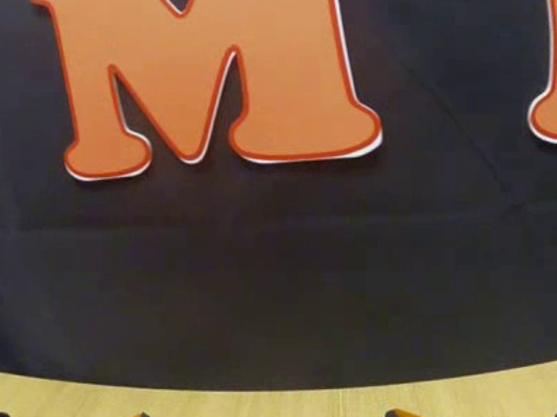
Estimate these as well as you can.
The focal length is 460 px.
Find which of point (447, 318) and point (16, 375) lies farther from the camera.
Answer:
point (16, 375)
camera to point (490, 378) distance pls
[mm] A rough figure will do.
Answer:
~534 millimeters
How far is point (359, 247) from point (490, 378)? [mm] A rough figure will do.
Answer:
~307 millimeters
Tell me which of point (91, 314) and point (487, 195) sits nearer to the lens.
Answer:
point (487, 195)
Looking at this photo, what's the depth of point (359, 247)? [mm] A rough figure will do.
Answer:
~483 millimeters
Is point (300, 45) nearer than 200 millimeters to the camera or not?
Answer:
no
